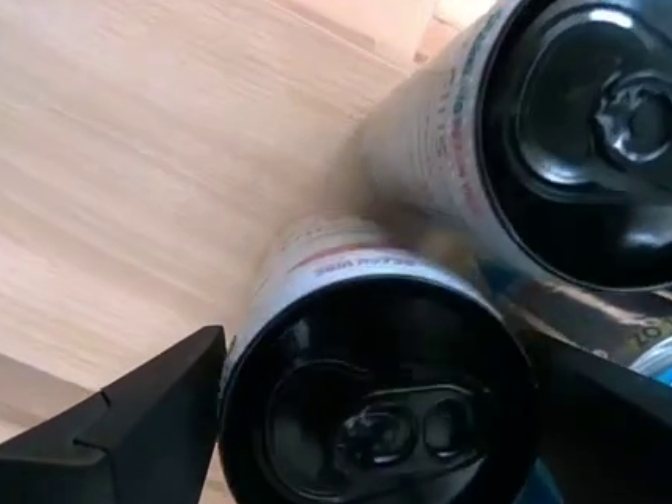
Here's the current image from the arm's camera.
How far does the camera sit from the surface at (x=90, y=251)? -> roughly 0.230 meters
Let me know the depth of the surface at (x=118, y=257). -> roughly 0.232 meters
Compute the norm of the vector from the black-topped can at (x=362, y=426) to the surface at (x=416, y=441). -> roughly 0.010 meters
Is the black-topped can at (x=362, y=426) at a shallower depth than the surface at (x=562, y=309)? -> yes
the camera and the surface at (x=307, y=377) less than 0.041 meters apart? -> no
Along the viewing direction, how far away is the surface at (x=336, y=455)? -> roughly 0.088 meters
